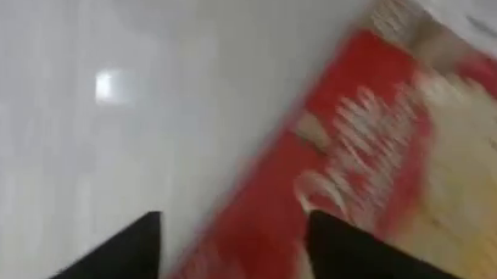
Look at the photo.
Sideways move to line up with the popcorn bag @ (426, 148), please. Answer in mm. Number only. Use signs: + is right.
+75
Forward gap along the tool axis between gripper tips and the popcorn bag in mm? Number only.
45
